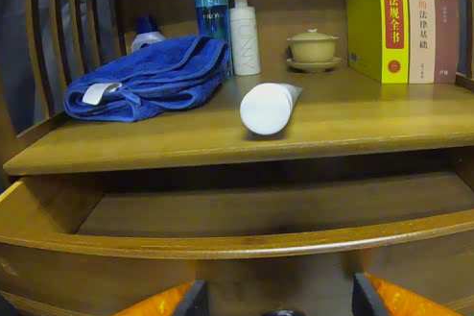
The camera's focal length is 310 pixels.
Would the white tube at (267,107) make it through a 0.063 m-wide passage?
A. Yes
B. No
A

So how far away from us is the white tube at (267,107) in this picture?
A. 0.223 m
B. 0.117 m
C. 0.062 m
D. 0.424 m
A

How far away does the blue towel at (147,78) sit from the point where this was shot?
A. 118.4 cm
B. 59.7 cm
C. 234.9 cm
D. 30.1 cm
D

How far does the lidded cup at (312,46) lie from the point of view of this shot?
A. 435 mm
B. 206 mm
A

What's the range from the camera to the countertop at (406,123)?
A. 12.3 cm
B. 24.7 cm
B

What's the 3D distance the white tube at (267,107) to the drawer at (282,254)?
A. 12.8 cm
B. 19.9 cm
A

